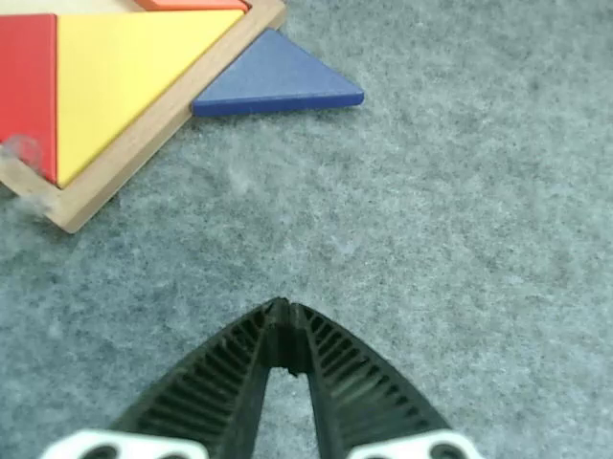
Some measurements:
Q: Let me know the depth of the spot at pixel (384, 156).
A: 172 millimetres
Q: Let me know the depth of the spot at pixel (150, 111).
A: 156 millimetres
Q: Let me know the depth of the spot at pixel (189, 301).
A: 146 millimetres
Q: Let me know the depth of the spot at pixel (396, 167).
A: 171 millimetres
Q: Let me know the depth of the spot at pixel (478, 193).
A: 173 millimetres
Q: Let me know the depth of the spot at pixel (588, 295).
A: 168 millimetres
